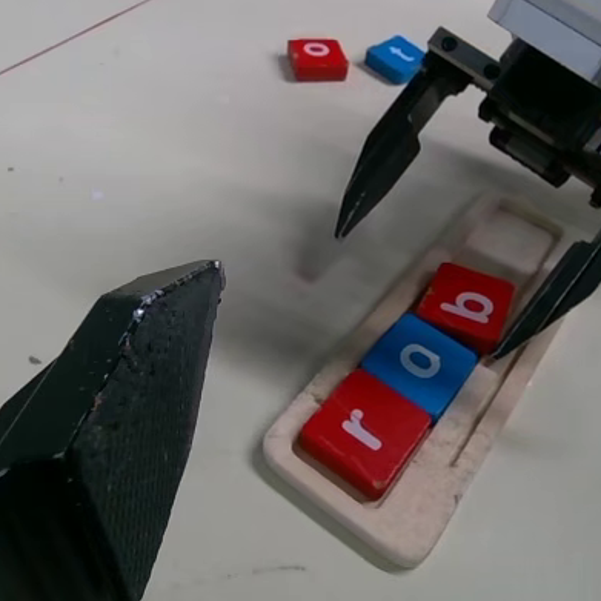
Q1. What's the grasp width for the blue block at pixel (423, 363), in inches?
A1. approximately 1.3in

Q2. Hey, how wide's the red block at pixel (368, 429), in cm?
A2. approximately 3.3cm

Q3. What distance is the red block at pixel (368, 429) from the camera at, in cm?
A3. approximately 20.1cm

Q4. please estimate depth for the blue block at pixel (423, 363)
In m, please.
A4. approximately 0.224m

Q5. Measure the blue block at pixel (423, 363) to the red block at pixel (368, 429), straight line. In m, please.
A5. approximately 0.035m

